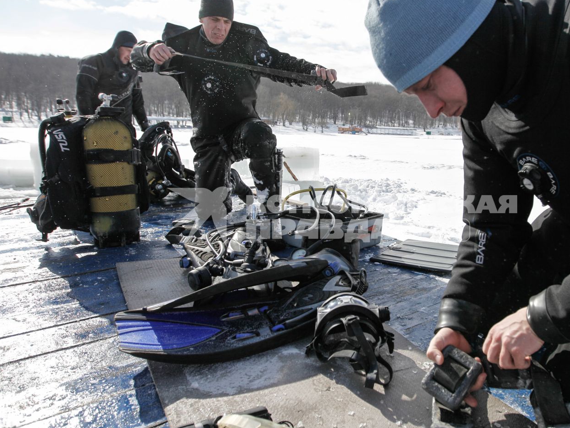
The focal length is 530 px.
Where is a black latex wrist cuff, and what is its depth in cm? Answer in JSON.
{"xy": [544, 320], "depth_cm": 92.7}
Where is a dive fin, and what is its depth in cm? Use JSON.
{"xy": [248, 280], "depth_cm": 144.3}
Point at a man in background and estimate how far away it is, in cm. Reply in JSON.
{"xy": [223, 97], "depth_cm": 259.7}
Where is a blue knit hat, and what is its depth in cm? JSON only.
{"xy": [422, 20], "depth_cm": 90.5}
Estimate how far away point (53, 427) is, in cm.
108.1
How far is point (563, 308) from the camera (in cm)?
90.3
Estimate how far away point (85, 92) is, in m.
3.703
